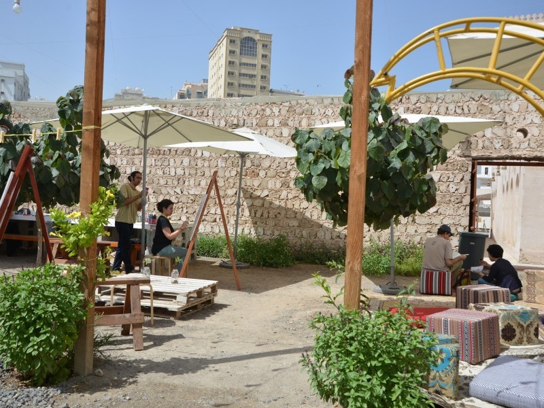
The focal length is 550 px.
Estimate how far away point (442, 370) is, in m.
3.30
